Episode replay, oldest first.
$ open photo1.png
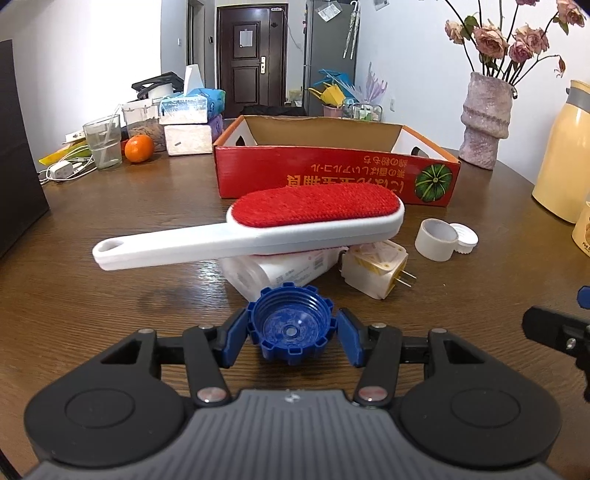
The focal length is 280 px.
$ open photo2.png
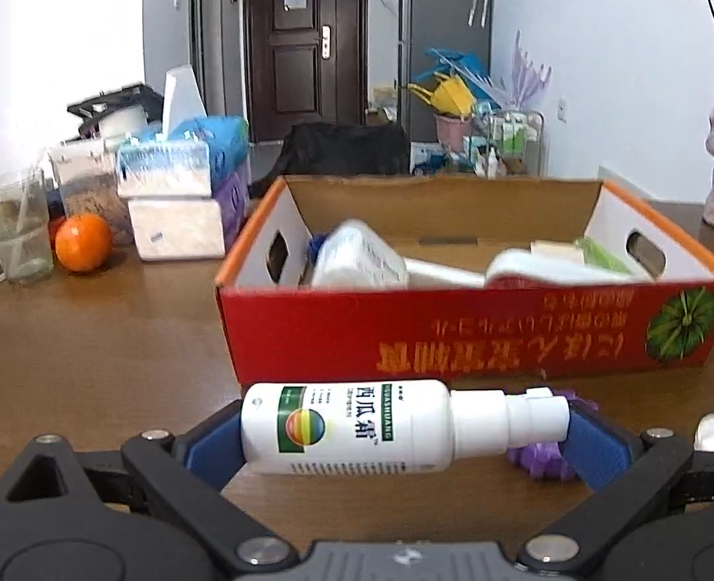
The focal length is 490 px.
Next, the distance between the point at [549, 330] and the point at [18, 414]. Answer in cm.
My estimate is 35.1 centimeters.
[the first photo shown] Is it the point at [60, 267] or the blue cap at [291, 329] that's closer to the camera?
Looks like the blue cap at [291, 329].
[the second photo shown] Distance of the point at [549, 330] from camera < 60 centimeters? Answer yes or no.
Yes
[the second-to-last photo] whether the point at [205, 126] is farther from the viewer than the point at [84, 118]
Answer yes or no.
No
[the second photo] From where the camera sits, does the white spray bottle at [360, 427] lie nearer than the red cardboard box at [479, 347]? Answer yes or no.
Yes
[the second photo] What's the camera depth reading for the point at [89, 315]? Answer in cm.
The camera is 38.8 centimeters from the point at [89, 315].
